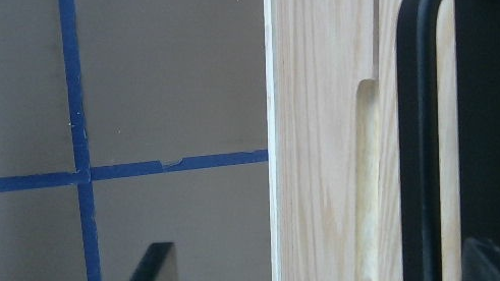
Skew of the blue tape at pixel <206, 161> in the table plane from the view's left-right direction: 3 degrees
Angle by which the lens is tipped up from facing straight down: 17 degrees
